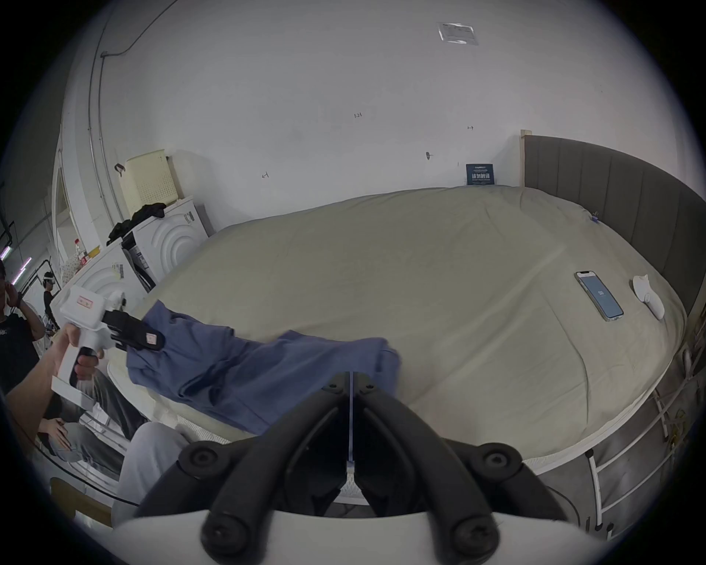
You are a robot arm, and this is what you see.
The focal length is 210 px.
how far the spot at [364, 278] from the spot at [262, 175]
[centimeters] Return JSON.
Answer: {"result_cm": 114.0}
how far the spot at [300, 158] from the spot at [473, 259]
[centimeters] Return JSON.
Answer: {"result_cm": 108.8}
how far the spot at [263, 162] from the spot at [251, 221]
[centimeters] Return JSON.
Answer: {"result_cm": 39.1}
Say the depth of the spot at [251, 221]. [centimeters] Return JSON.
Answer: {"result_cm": 124.2}
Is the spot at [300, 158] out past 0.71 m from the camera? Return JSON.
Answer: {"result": true}
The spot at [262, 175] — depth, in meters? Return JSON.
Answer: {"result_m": 1.133}
